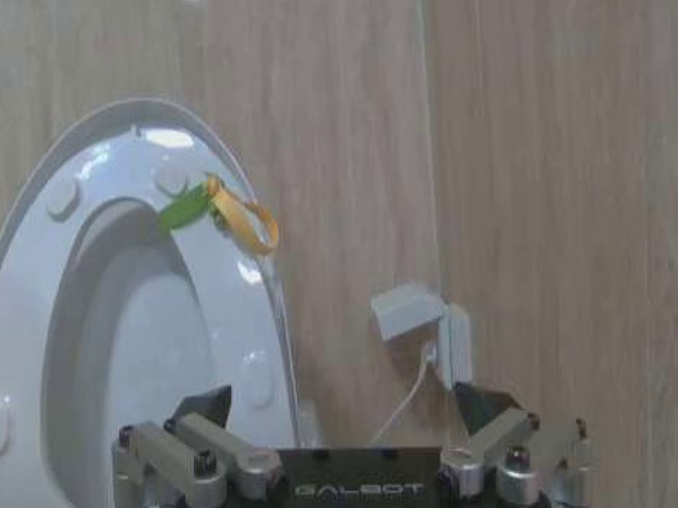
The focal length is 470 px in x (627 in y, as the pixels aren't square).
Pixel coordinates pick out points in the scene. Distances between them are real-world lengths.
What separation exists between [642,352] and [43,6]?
3.207ft

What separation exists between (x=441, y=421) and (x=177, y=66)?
0.729 m

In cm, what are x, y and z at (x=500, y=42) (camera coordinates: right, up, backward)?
(20.9, 20.8, -60.6)

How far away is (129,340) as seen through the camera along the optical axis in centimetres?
61.3

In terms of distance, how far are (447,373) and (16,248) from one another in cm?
65.5

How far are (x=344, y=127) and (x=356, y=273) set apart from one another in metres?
0.216

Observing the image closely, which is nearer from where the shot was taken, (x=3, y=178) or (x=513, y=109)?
(x=513, y=109)

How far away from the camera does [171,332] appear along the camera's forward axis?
614 millimetres

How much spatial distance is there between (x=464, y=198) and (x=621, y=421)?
0.387 metres

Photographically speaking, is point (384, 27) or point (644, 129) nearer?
point (644, 129)

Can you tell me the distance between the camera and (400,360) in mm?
936

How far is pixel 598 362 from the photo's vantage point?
0.458 m

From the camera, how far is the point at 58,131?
2.709 ft

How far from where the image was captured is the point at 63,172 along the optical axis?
558 millimetres

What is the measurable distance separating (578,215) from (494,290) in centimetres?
22.2

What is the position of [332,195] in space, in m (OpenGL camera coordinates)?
(-0.015, 0.086, -0.904)

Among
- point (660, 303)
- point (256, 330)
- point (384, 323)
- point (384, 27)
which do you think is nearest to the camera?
point (660, 303)

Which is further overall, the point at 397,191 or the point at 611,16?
the point at 397,191

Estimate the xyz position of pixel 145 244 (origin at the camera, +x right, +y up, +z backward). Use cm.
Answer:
(-25.9, 1.0, -60.6)

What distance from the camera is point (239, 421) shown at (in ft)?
1.715

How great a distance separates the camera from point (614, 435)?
443mm

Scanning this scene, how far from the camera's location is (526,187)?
1.866 feet

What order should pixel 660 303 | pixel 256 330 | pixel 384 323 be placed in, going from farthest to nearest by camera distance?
pixel 384 323 > pixel 256 330 > pixel 660 303
